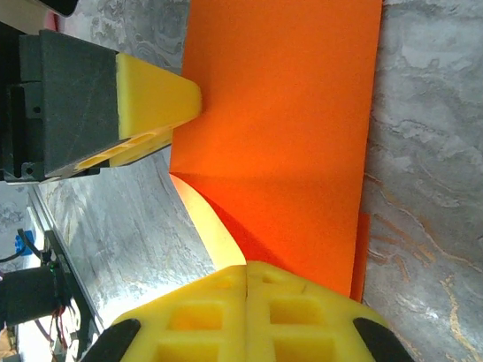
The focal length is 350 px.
The side of the gripper that the orange paper at <281, 48> is on is the right.
Along the tool axis, the orange paper at <281, 48> sits beyond the tool tip by 3 inches.
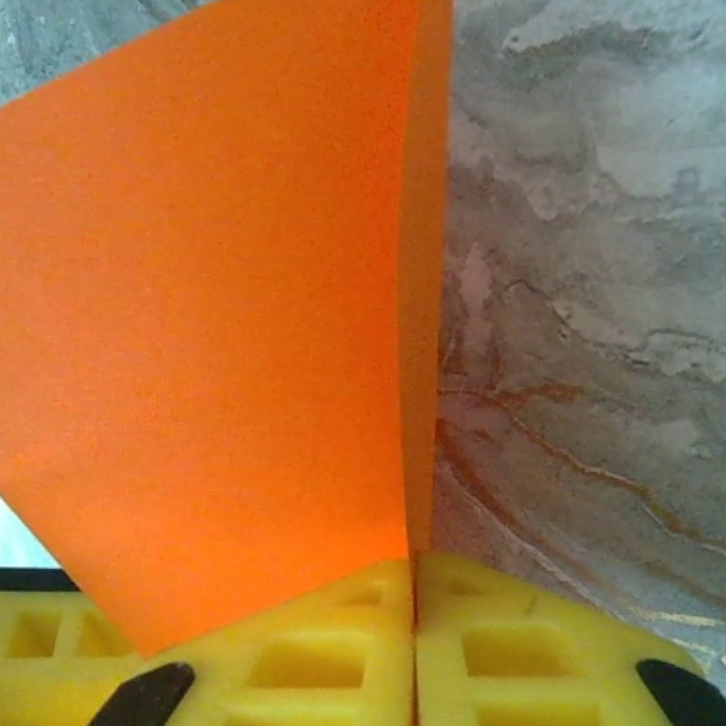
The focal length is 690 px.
The side of the gripper that the orange paper at <235, 398> is on is the left.
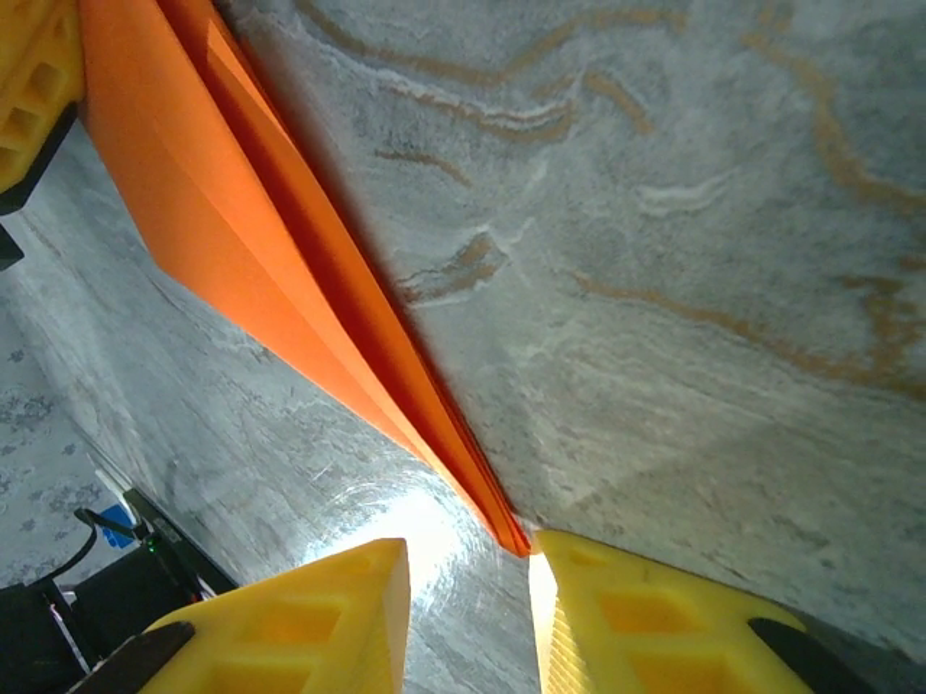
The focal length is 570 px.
The side of the gripper that the orange paper at <236, 217> is on is the left.
